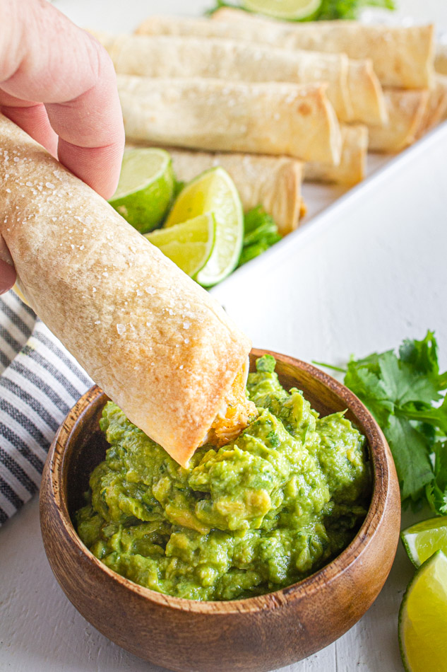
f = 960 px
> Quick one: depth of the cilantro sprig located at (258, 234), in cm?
38.8
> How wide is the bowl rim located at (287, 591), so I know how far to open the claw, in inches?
3.3
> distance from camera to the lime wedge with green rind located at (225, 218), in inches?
14.9
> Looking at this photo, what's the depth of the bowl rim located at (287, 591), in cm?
23.9
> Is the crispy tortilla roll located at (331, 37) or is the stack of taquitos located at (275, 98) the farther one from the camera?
crispy tortilla roll
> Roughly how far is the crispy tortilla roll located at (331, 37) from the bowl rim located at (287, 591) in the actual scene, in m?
0.326
